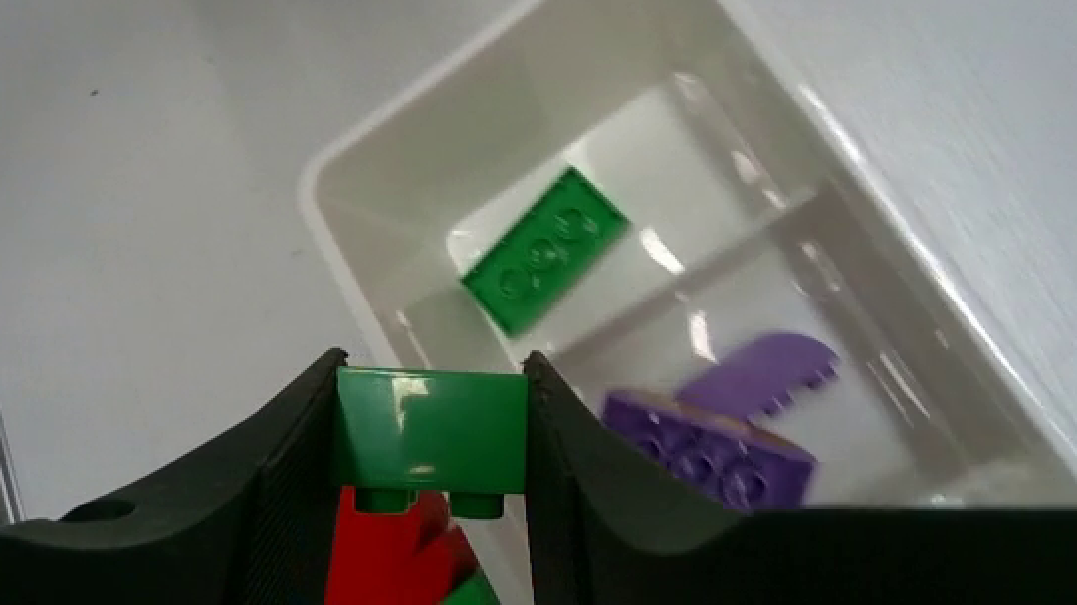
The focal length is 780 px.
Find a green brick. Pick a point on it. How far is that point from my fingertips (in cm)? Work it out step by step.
Where the fingertips would meet: at (435, 369), depth ≈ 14.9 cm
Green brick: at (572, 225), depth ≈ 30.0 cm
Forward = object depth − fingertip depth = 30.0 − 14.9 = 15.1 cm
Right of the fingertips ≈ 4.6 cm
Down from the fingertips ≈ -3.8 cm
Total distance = √(forward² + right² + down²) = √(15.1² + 4.6² + (-3.8)²) = 16.2 cm
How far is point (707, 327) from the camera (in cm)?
28.7
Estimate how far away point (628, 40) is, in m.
0.266
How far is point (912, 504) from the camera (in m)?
0.258
